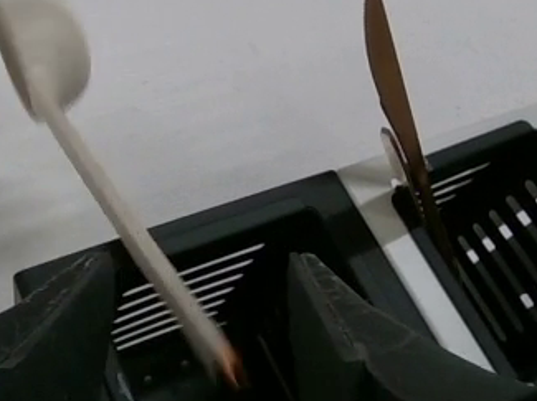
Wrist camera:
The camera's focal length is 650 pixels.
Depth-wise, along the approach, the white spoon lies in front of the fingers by 9.6 centimeters.
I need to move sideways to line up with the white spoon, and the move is 5.4 centimeters to the left.
